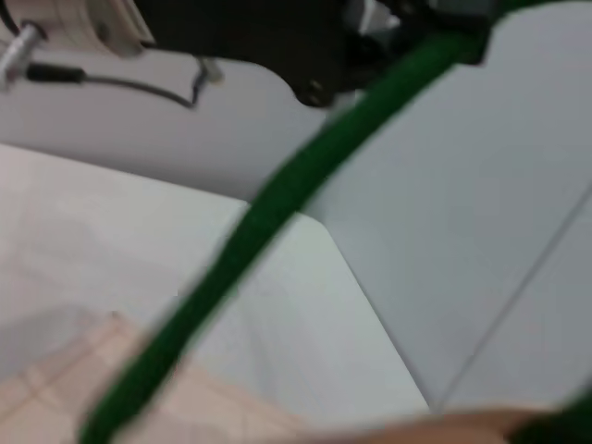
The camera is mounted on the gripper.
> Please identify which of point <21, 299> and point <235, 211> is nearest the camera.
Point <21, 299>.
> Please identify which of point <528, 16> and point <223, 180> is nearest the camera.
Point <528, 16>.
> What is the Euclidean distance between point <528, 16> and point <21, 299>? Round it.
Looks like 46 centimeters.
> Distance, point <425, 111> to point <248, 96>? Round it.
Roughly 21 centimeters.
